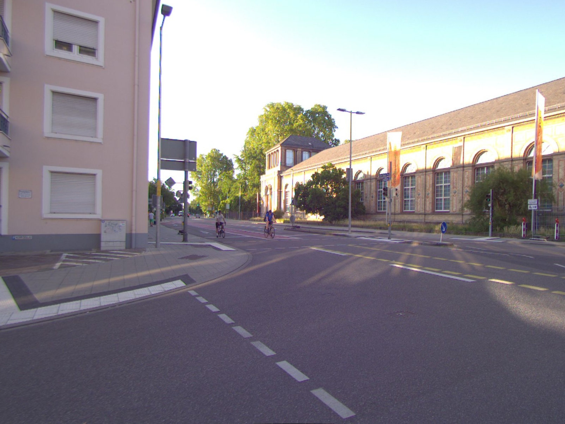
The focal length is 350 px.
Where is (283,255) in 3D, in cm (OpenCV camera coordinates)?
(5, 150, 1238)

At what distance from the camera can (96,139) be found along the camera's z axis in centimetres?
1287

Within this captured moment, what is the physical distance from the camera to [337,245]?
52.3 ft

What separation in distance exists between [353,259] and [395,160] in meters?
28.4

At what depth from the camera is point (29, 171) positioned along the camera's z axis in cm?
1202

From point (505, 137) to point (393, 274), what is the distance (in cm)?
2939

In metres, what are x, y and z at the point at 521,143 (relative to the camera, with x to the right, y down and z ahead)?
(20.96, -5.75, 29.77)

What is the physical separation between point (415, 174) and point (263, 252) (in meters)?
32.3

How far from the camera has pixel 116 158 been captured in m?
13.2

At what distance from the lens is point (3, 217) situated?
11.7 meters

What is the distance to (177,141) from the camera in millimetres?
18258

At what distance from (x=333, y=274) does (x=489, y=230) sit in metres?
23.0

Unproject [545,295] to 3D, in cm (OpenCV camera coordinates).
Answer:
(506, 154, 650)

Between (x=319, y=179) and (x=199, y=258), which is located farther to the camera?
(x=319, y=179)

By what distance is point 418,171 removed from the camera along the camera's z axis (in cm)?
4033

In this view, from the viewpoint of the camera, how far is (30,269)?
8504mm

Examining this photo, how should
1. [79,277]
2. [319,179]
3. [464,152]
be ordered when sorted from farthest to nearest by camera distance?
[319,179] → [464,152] → [79,277]

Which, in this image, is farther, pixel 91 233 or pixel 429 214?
pixel 429 214

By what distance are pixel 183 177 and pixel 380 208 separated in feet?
111

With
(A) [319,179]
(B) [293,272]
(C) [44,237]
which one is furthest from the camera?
(A) [319,179]

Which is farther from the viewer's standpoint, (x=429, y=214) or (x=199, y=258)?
(x=429, y=214)

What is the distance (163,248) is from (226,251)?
2308 millimetres

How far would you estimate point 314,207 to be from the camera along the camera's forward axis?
167ft
